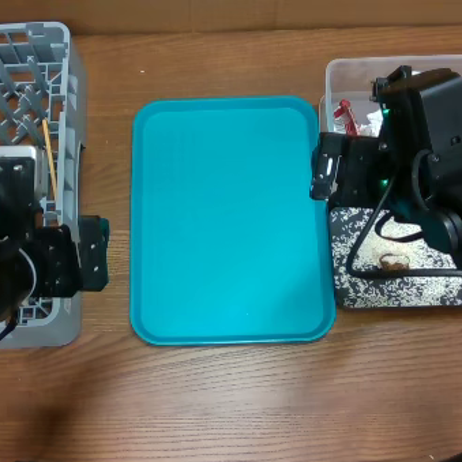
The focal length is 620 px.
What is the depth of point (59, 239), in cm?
51.8
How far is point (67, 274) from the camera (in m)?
0.529
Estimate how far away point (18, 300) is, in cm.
49.2
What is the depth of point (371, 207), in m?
0.606
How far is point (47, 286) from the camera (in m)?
0.537
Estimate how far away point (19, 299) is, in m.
0.494
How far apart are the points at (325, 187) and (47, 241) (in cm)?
27.7
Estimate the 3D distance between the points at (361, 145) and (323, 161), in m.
0.040
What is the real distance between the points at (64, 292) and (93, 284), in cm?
2.7
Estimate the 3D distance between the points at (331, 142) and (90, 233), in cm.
24.8
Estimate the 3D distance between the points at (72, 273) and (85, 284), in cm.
2.4
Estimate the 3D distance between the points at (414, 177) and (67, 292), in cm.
30.7
